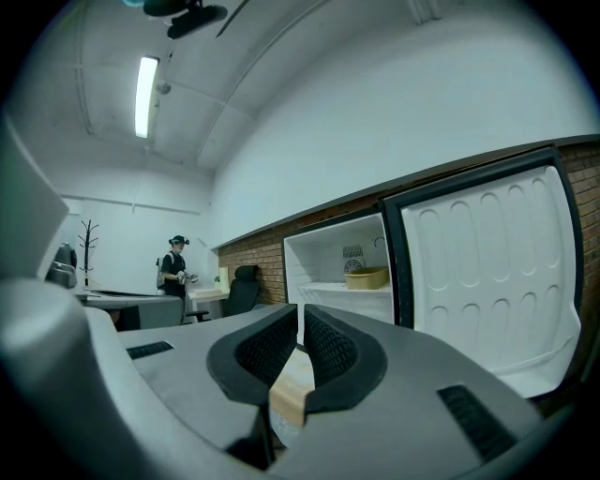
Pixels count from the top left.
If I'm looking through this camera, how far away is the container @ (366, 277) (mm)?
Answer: approx. 392 mm
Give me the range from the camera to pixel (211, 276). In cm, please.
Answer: approx. 241.5 cm
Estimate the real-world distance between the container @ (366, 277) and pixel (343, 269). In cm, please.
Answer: approx. 22.5 cm
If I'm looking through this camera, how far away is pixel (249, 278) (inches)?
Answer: approx. 54.2 in
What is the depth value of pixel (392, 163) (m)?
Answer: approx. 0.568 m
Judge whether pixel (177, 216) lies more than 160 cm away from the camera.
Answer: yes
